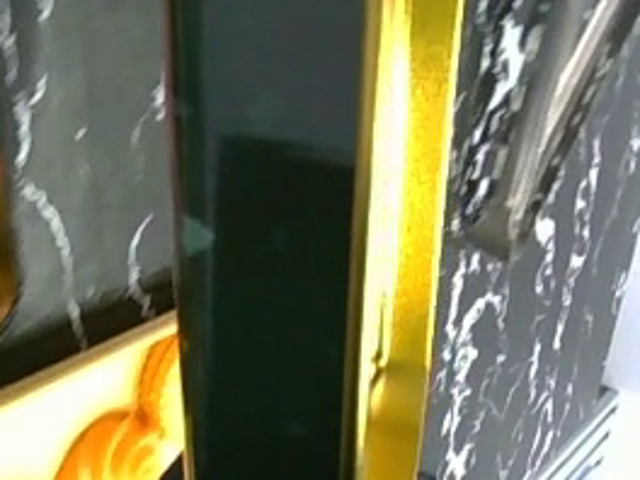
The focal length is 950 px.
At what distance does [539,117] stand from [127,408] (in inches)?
10.41

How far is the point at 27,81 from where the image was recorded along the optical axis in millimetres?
241

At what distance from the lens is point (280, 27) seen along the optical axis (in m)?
0.063

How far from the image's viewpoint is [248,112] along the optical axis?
65mm

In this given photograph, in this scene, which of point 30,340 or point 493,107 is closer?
point 30,340

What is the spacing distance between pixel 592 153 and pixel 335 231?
1.804ft

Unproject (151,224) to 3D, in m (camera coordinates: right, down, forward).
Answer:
(-0.053, -0.005, 0.294)

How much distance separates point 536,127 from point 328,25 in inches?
16.60

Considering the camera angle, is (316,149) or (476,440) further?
(476,440)

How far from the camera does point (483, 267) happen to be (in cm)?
51.2

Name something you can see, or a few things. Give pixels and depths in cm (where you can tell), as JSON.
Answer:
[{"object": "cookies", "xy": [83, 473], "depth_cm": 28.9}, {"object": "gold lid", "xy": [418, 98]}]

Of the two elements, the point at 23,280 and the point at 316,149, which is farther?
the point at 23,280

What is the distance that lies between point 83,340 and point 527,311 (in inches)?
14.23

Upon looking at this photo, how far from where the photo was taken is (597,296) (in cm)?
69.7

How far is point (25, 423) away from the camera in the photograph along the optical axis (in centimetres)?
27.1

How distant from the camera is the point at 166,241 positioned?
301 millimetres

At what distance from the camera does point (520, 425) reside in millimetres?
651

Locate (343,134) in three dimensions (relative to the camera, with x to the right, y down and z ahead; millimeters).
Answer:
(1, -7, 65)
